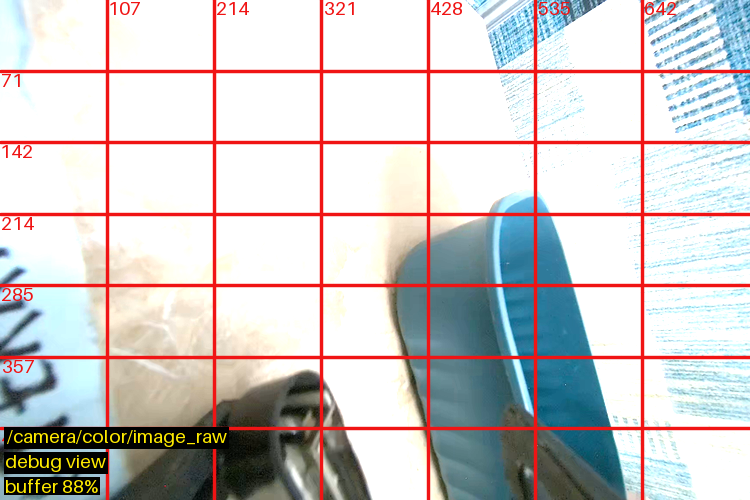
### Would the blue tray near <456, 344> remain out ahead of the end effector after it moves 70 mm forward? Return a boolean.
false

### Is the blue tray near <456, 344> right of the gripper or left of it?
right

